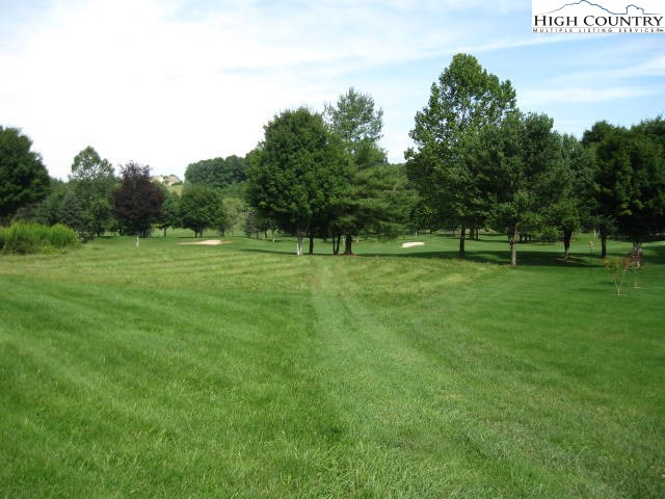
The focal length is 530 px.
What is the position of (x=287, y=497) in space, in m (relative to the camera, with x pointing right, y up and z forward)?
(-0.40, -2.20, 4.75)

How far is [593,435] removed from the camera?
7309 mm

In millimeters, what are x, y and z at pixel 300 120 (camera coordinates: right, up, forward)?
(-2600, 10613, 43875)

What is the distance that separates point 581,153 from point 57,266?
39142mm

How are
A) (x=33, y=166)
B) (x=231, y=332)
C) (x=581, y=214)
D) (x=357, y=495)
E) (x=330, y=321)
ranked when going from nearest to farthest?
(x=357, y=495) → (x=231, y=332) → (x=330, y=321) → (x=581, y=214) → (x=33, y=166)

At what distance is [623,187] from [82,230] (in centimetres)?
6346

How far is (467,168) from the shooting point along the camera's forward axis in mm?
39031

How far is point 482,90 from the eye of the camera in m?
43.6

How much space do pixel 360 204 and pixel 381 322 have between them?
94.9 feet

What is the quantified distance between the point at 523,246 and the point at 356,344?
190 feet

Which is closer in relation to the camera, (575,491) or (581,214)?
(575,491)

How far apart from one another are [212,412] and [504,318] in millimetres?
12513

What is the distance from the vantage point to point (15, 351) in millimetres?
7719

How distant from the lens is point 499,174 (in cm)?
3788

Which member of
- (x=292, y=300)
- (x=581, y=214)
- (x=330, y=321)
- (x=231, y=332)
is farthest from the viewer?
(x=581, y=214)

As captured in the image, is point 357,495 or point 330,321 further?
point 330,321

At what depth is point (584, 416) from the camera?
26.8ft

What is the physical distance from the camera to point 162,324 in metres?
11.7

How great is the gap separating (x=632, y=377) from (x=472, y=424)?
5160 millimetres

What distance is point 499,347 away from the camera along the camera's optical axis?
43.2 ft

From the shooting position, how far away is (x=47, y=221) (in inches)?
2997

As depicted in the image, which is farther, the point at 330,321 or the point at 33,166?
the point at 33,166

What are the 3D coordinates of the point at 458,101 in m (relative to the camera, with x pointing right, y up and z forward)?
(10.42, 12.22, 44.12)
